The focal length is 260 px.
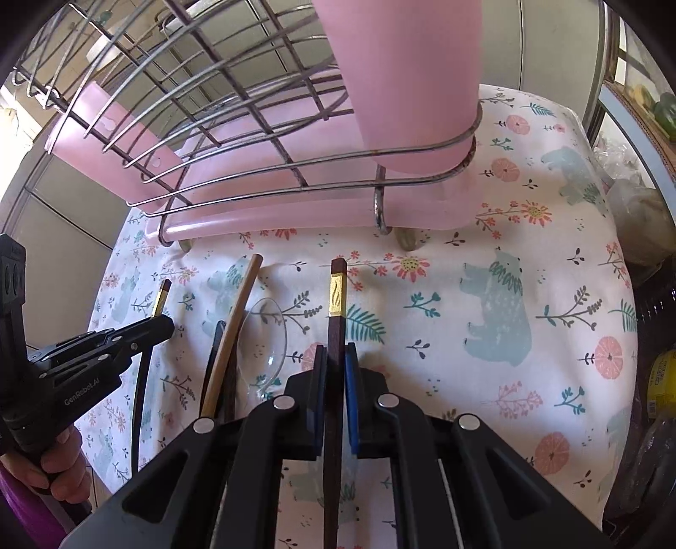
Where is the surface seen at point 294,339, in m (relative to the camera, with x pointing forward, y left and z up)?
(0.142, 0.024, -0.029)

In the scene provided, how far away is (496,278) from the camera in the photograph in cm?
11.9

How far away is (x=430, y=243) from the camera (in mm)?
140

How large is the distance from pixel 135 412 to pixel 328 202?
0.202 meters

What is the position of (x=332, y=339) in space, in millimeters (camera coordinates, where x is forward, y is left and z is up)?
(121, 2, -24)

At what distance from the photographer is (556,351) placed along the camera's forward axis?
0.093 meters

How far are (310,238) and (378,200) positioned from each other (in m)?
0.059

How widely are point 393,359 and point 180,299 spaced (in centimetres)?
16.4

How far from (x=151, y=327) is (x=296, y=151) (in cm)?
17.0

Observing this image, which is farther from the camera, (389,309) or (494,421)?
(389,309)

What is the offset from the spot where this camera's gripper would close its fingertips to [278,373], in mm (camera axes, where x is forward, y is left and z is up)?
(7, 33, -11)

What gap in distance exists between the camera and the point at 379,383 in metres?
0.094

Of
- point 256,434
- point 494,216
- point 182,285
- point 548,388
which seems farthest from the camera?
point 182,285

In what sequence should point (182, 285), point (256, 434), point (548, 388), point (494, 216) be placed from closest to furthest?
point (256, 434) < point (548, 388) < point (494, 216) < point (182, 285)

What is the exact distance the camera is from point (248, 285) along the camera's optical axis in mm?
153

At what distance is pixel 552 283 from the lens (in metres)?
0.106

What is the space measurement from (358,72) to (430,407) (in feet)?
0.458

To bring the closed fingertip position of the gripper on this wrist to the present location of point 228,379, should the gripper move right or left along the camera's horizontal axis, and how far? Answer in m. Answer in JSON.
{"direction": "left", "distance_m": 0.064}

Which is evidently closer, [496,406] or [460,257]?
[496,406]

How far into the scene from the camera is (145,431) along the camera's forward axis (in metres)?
0.147

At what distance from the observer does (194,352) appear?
158mm

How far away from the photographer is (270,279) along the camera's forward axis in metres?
0.159

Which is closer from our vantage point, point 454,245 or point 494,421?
point 494,421

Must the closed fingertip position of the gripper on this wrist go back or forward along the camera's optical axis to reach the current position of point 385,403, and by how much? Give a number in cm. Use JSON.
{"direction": "back", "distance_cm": 5.0}

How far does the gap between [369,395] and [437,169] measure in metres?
0.098

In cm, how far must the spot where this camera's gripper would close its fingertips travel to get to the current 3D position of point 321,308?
3.0

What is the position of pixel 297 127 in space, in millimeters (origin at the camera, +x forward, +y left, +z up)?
(90, 16, 65)
